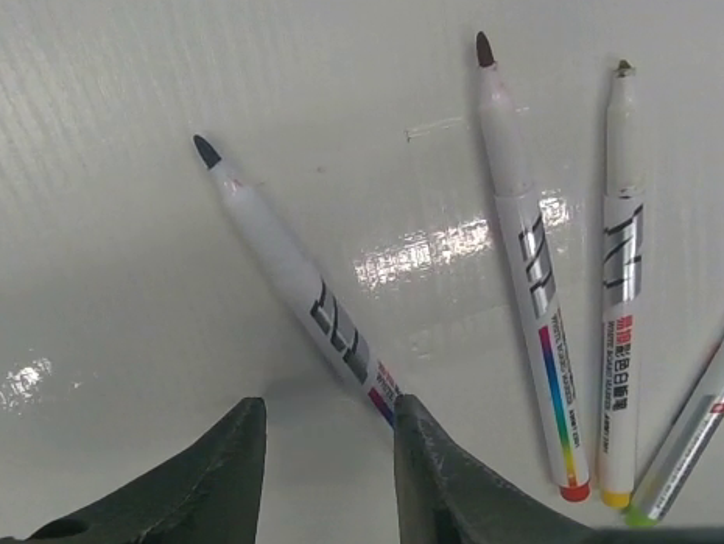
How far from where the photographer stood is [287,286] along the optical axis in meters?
0.14

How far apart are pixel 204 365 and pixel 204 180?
0.05 m

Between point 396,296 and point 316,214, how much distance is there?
0.096 ft

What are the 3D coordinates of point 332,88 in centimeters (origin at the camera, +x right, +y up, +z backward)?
(-0.6, 3.9, -13.2)

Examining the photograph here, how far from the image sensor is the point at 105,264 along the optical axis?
135mm

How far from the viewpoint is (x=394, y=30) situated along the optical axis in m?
0.13

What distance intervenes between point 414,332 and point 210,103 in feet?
0.24

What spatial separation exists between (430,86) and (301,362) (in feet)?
0.24

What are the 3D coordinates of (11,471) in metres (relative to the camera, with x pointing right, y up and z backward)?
(-0.088, -0.050, -0.148)

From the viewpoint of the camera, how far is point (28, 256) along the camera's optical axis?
131 millimetres

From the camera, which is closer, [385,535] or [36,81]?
[36,81]

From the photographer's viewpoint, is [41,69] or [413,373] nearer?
[41,69]

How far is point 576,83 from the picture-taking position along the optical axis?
14.2 cm

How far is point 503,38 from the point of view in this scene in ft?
0.45

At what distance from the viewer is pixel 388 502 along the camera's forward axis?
0.17 m

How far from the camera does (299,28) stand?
127 mm

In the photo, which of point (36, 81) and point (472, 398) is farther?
point (472, 398)
